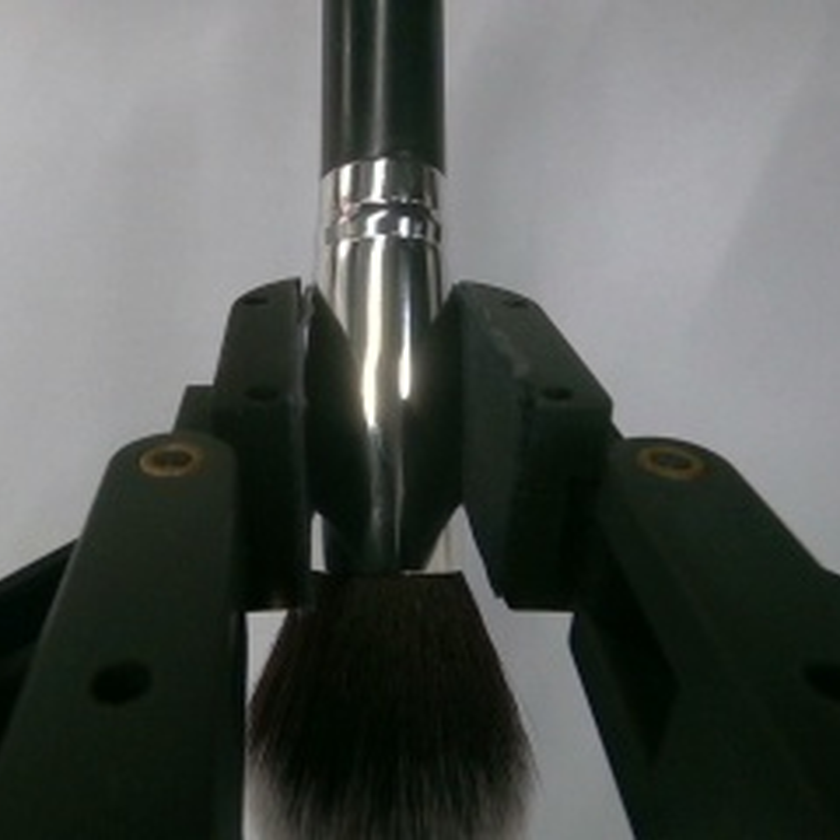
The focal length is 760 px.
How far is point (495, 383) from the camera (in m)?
0.078
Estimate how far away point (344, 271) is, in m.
0.087
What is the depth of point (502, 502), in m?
0.076
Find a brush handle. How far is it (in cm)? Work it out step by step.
Pixel: (369, 54)
Opposite edges: (323, 87), (442, 87)
Size in pixels = 442 - 323 = 119 px
Real size: about 1.4 cm
Depth = focal length * real size / size in pixels = 760 * 1.4 / 119 = 8.9 cm
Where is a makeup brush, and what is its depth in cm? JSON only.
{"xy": [390, 754], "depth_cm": 7.3}
